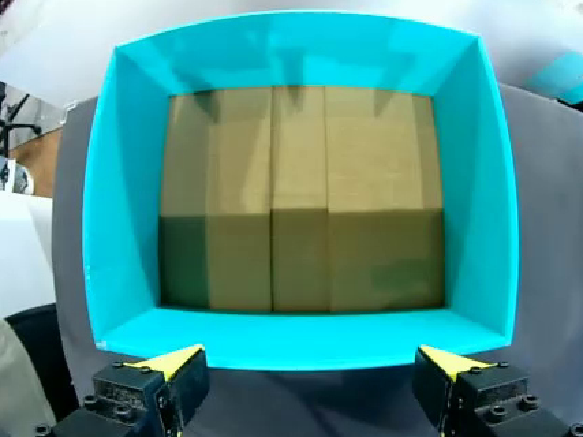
Estimate depth: the teal shoebox at (302, 51). Measure in m. Digits only.
Answer: 0.273
Not the pixel distance, the real one: how far is point (294, 294) from point (385, 156) in m? Digits only.
Answer: 0.196
Next, the distance between the teal shoebox at (302, 51) and point (456, 149). Measure in m. Digits only.
Answer: 0.201
Camera distance of point (317, 392) in m? Digits only.
Answer: 0.320
